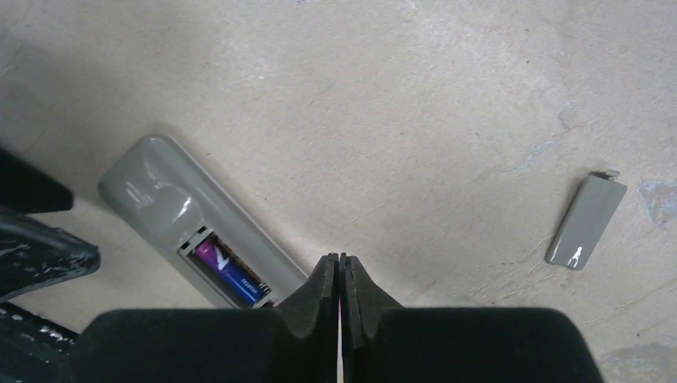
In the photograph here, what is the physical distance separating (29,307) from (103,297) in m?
0.05

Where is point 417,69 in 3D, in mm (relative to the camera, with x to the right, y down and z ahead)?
(39, -69, 186)

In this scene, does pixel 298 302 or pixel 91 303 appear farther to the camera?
pixel 91 303

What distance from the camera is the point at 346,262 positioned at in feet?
0.43

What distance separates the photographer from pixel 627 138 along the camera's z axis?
0.639 feet

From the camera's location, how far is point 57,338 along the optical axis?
0.21 meters

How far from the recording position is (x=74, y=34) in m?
0.18

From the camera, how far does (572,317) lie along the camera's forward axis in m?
0.21

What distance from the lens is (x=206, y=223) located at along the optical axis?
178 millimetres

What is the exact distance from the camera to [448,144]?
0.636ft

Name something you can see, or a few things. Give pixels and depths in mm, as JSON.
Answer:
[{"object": "narrow grey cover strip", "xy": [585, 223], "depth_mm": 198}]

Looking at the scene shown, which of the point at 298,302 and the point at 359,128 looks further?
the point at 359,128

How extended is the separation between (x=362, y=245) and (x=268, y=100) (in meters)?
0.10

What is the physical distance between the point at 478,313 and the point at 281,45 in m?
0.18

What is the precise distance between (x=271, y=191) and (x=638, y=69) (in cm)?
21.4

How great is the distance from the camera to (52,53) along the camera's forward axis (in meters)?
0.18

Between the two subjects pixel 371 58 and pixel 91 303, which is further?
pixel 91 303

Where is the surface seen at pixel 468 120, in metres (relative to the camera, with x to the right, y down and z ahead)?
(0.068, -0.042, 0.192)
